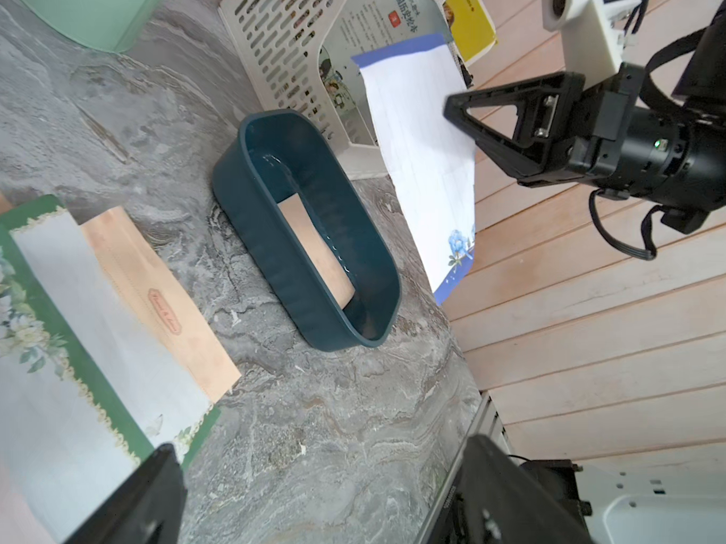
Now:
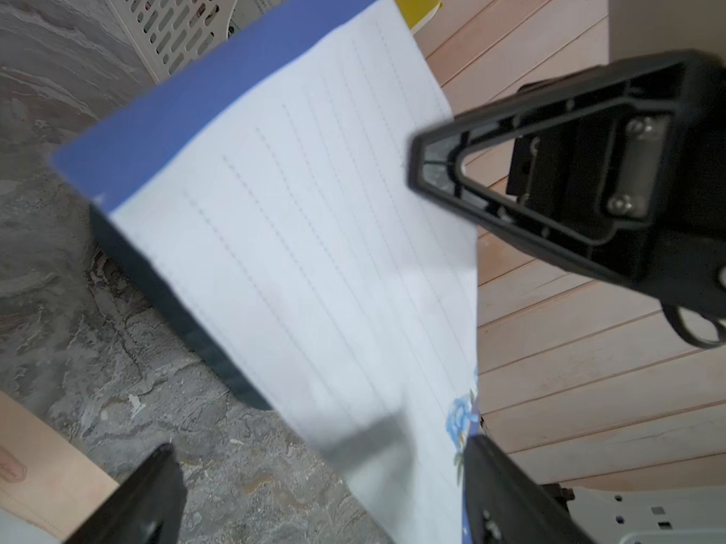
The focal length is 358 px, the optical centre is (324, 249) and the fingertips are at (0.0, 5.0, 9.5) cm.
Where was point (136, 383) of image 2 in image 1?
[235, 303]
